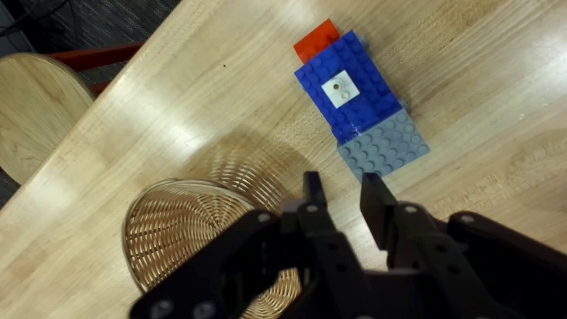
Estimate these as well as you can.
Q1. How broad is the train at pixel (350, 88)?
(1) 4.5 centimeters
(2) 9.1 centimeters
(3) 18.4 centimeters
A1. 1

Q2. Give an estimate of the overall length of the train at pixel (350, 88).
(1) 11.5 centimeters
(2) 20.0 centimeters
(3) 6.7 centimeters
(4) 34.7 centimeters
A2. 1

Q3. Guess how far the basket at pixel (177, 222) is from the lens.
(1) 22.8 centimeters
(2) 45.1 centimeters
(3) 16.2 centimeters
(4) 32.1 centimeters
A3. 4

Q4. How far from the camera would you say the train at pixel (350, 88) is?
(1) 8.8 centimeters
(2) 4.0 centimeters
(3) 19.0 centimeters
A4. 3

